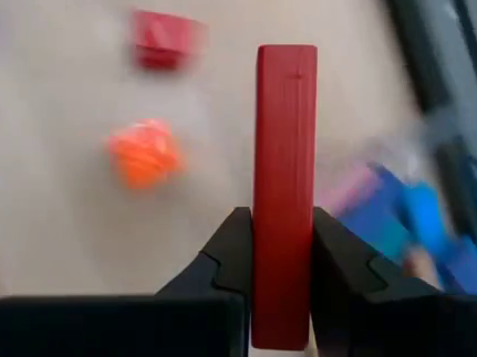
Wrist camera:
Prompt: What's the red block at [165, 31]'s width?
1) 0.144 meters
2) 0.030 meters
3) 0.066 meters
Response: 2) 0.030 meters

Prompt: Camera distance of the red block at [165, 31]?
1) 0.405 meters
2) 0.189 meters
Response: 2) 0.189 meters

